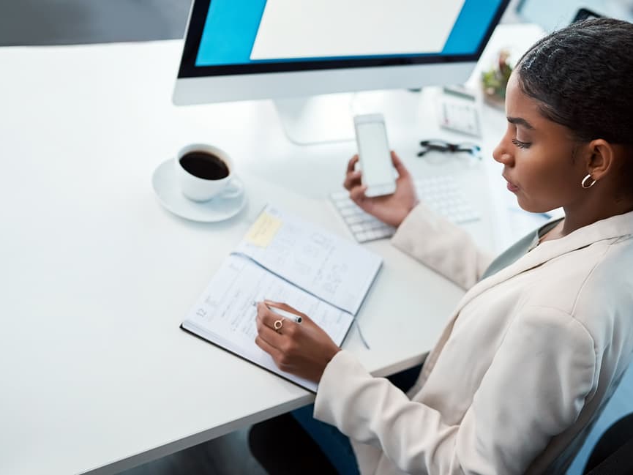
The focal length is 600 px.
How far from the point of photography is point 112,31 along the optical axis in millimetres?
1579

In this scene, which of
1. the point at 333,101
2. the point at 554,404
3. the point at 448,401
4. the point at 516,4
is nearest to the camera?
the point at 554,404

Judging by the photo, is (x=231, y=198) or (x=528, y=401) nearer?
(x=528, y=401)

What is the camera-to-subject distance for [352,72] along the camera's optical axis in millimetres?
1113

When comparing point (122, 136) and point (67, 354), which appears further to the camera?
point (122, 136)

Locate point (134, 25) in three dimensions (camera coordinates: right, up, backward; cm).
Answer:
(-49, 57, -163)

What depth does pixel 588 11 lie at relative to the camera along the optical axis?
4.59 feet

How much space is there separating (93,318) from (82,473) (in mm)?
202

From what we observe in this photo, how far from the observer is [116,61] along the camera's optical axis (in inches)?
45.5

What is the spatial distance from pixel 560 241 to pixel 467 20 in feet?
1.89

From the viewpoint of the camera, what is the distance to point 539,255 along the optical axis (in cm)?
76

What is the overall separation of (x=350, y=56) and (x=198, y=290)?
52 centimetres

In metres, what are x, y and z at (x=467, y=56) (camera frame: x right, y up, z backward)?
(0.31, 0.37, -1.23)

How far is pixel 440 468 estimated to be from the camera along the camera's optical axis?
29.1 inches

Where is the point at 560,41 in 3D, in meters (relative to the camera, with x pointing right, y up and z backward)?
(0.28, 0.22, -0.69)

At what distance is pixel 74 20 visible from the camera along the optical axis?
1.54m

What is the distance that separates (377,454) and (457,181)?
1.84ft

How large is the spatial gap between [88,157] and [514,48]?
1.12m

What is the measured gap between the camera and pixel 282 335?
2.54 feet

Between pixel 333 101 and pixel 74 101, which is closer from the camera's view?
pixel 74 101

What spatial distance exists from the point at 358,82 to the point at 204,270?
0.50m

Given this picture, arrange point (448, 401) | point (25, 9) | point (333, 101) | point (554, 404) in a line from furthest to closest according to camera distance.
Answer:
1. point (25, 9)
2. point (333, 101)
3. point (448, 401)
4. point (554, 404)

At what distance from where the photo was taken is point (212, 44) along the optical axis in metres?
0.93
